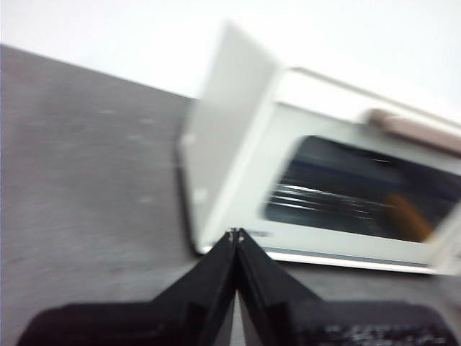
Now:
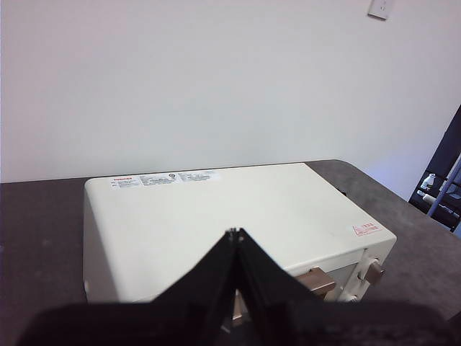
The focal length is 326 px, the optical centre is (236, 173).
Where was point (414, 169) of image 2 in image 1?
out of view
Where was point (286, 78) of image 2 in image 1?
[409, 45]
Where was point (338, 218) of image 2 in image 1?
out of view
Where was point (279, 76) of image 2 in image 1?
[402, 40]
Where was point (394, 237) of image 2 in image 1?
out of view
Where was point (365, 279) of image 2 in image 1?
out of view
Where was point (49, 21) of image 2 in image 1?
out of view
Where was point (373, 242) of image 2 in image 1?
out of view
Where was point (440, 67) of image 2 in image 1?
out of view
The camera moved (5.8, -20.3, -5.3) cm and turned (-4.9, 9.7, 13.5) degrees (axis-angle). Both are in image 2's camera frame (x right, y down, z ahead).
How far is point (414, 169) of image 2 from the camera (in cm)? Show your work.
Match in image 1: out of view, so can't triangulate
Estimated depth ≈ 149.9 cm
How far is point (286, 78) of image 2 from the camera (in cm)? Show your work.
Match in image 1: (409, 45)
Lens distortion: small
Corrected for the turn = (409, 45) rotated by (4.9, -9.7, -13.5) degrees = (313, -9)
Parallax in y = -9 - 78 = -87 px
Pixels from centre = -9 - 173 = -182 px
Depth = (focal length × move down - pixels from centre × move ahead) / parallax = (326 × (-20.3) - (-182) × (-5.3)) / (-87) = (-6617.8 - 964.6) / (-87) = -7582.4 / (-87) = 87.2 cm
